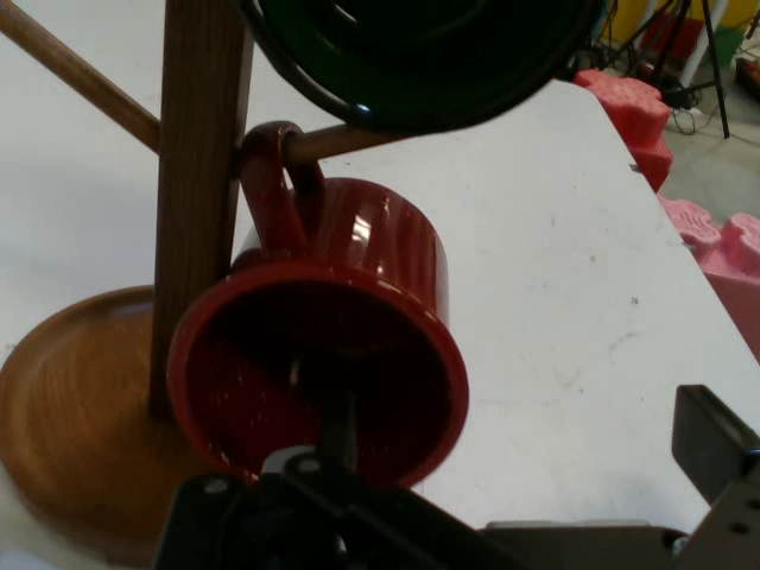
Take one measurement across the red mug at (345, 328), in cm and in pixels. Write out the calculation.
Real size ≈ 8.2 cm
Endpoints: (218, 283), (464, 371)
Apparent size = √((464 − 218)² + (371 − 283)²) = 261 px
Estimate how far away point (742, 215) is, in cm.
114.3
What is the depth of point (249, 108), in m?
0.607
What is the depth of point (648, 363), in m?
0.439
